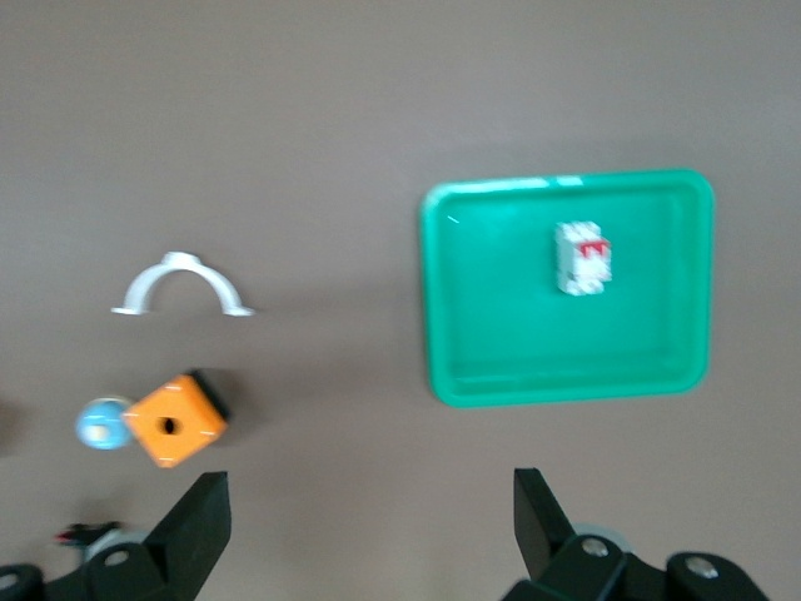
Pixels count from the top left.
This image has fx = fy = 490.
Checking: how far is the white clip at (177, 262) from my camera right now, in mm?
562 mm
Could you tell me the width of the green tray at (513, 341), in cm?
33.1 cm
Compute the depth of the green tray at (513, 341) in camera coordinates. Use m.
0.594 m
